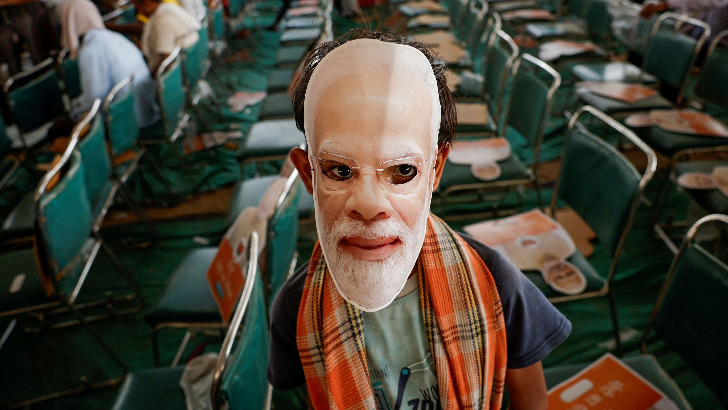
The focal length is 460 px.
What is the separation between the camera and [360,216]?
58 centimetres

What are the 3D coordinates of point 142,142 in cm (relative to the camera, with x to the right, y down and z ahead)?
(-125, -35, 262)

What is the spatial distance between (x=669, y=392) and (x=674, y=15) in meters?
2.47

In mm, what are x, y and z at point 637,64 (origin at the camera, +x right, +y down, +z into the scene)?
(2057, -1052, 3484)

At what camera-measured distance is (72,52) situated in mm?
3064

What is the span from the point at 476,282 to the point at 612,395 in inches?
24.3

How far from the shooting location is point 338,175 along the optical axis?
601mm

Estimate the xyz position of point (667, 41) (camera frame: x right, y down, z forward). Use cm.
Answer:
(171, -92, 261)

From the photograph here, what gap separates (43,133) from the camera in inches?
121

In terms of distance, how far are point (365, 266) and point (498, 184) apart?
1.50 metres

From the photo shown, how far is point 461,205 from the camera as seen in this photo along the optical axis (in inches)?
104

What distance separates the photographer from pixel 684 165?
1.96 m

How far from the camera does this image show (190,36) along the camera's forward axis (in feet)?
10.6

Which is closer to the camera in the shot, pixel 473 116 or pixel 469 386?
pixel 469 386

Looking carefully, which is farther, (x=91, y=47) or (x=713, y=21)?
(x=713, y=21)

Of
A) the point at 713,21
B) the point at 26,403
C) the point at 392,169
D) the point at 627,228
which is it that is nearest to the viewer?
the point at 392,169

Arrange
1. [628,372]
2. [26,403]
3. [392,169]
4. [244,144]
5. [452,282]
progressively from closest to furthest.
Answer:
1. [392,169]
2. [452,282]
3. [628,372]
4. [26,403]
5. [244,144]

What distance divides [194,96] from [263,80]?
1.50m

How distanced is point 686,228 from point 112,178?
2.79 metres

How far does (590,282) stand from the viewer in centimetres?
145

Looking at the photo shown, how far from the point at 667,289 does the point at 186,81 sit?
2.71m

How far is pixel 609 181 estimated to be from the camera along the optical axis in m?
1.47

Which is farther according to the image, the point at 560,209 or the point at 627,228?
the point at 560,209
